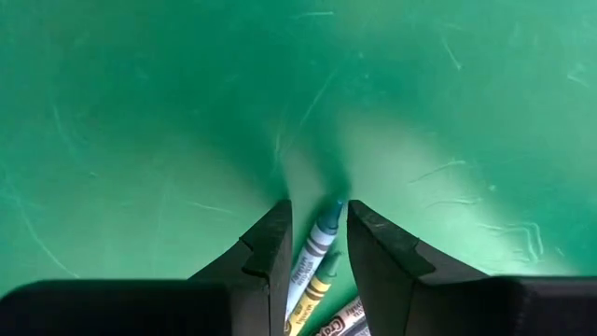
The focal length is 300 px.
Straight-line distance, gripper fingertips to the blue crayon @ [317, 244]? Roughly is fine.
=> 1 cm
